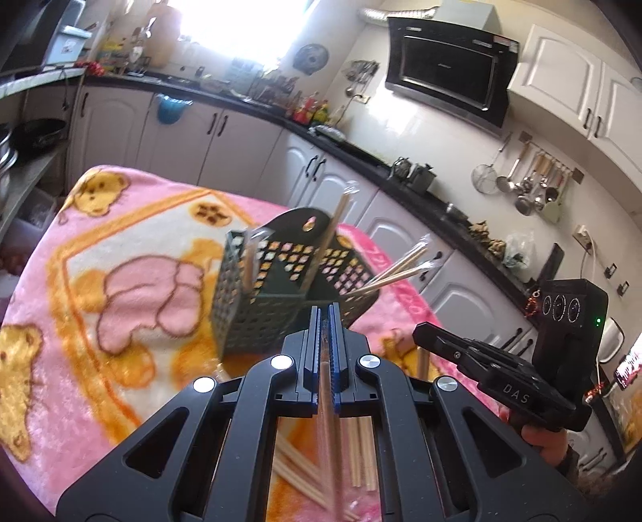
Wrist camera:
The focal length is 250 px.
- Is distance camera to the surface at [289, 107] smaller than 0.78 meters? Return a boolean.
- False
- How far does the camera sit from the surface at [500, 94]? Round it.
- Roughly 0.81 meters.
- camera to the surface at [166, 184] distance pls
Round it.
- It's 0.47 meters away.
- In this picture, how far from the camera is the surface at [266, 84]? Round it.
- It's roughly 1.50 meters from the lens.
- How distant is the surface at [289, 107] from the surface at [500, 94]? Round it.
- Just about 1.50 meters.
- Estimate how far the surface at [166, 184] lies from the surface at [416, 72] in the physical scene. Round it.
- Looks like 1.56 meters.
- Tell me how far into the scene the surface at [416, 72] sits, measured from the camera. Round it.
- Looks like 1.16 meters.
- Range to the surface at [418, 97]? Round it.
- Approximately 1.26 meters.
